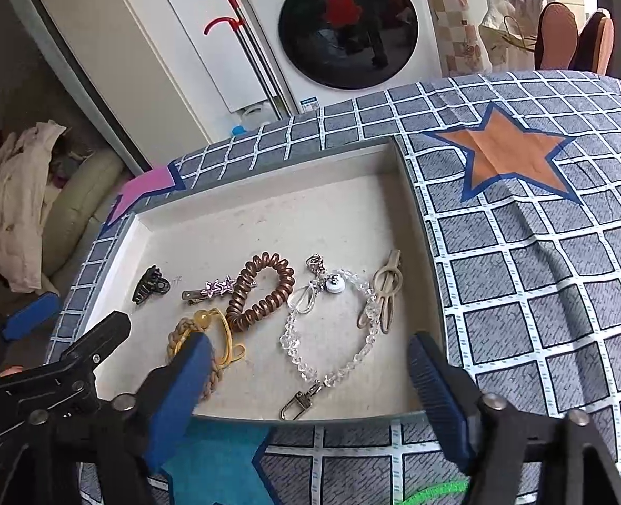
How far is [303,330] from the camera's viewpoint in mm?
202

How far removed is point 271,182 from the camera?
290 mm

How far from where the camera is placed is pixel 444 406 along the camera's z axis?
2.95 inches

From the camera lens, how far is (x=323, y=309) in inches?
8.17

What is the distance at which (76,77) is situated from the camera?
0.73 m

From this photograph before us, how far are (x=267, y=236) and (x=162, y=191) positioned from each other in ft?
0.74

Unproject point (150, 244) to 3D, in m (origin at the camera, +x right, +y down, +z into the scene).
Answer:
(-0.177, -0.009, 0.328)

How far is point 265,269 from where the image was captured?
0.810ft

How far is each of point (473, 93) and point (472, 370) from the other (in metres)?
0.31

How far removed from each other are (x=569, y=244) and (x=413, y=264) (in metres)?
0.12

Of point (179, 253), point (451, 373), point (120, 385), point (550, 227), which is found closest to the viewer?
point (451, 373)

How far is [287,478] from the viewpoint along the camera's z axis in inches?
5.78

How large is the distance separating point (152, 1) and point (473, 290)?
117.6cm

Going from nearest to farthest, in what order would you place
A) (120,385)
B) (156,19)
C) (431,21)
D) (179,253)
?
(120,385)
(179,253)
(156,19)
(431,21)

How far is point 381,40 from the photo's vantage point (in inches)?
37.48

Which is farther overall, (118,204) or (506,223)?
(118,204)

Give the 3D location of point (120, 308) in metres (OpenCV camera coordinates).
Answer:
(-0.187, 0.055, 0.276)

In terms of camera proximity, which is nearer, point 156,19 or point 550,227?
point 550,227

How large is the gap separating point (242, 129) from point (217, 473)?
3.912 feet

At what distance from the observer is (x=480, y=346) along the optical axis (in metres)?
0.16

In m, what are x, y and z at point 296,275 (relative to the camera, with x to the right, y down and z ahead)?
(-0.010, 0.016, 0.233)

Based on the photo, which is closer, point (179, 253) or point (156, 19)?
point (179, 253)

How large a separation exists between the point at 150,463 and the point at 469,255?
0.672 feet
